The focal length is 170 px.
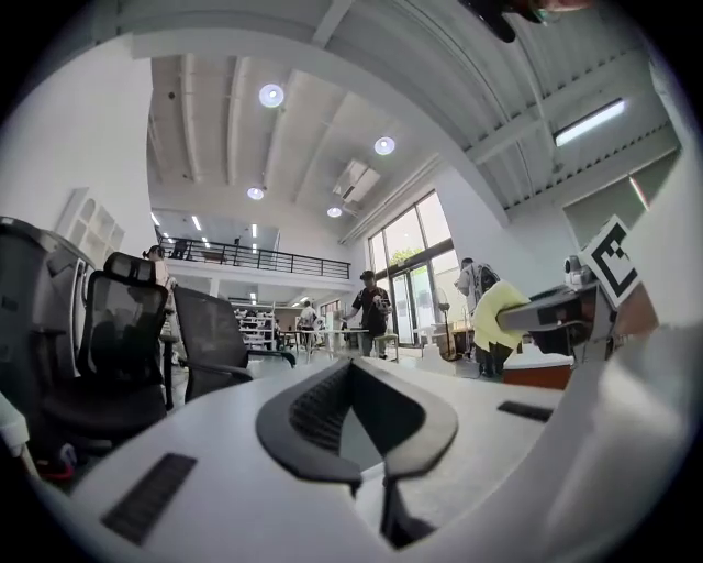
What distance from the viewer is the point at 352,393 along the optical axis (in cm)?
9.7

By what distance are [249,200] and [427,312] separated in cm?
673.2

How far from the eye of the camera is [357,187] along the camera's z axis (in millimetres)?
4821

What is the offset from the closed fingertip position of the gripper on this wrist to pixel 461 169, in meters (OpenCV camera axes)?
(1.245, -1.257, 1.332)

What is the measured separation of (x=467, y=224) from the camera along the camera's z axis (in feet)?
10.066

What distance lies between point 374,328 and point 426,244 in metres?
3.338

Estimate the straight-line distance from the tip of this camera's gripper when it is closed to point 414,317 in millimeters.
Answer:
4942

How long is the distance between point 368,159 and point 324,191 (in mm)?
1937

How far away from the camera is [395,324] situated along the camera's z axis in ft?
16.673

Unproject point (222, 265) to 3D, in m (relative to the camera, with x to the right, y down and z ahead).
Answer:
(-4.100, -0.402, 4.607)

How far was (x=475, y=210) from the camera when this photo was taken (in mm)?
2905

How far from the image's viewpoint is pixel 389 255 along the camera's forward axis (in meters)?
5.671

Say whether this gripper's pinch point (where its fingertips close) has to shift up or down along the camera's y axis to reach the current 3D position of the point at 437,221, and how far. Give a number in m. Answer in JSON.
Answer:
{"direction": "up", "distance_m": 1.591}

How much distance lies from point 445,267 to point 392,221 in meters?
2.653

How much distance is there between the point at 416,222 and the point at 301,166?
4.023 metres

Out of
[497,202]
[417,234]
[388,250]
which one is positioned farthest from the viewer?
[388,250]

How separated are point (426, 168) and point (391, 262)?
3.063 m

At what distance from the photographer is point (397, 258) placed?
5342 mm

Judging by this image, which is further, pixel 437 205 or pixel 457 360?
pixel 437 205

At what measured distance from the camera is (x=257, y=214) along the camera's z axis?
5.221 meters

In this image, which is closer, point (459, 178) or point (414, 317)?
point (459, 178)

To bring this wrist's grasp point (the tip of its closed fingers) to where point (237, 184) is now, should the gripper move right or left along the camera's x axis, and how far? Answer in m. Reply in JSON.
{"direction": "left", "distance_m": 3.862}

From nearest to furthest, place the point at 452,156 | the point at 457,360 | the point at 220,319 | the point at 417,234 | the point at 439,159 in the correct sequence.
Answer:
1. the point at 220,319
2. the point at 452,156
3. the point at 457,360
4. the point at 439,159
5. the point at 417,234

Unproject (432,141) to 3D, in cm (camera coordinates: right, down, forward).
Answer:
(76.2, -125.6, 117.1)

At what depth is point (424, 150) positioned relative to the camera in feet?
12.126

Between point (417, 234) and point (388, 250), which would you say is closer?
point (417, 234)

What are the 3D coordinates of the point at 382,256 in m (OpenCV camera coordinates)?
(1.226, -0.776, 5.939)
